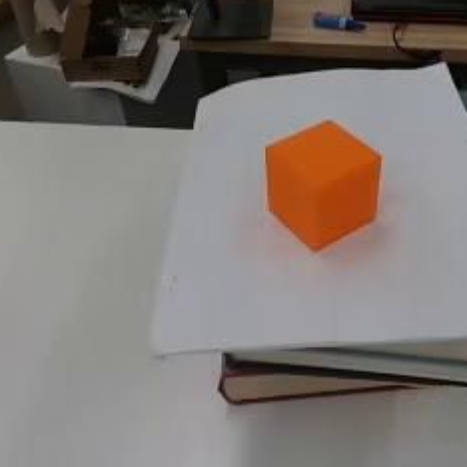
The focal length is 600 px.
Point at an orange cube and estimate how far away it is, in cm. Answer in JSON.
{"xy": [322, 184], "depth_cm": 33.7}
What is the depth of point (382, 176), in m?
0.412
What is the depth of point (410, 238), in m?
0.369
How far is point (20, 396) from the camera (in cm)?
49.9
